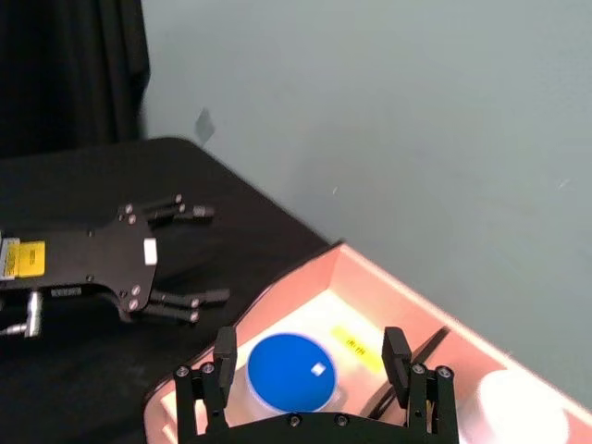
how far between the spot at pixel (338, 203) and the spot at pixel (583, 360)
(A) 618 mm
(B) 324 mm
B
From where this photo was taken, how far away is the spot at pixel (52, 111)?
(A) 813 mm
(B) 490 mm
A
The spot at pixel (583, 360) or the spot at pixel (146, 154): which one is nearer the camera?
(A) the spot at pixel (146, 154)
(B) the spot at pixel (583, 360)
B
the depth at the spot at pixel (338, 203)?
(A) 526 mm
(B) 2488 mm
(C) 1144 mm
A
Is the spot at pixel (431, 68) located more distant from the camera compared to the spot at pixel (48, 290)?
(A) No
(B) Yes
B
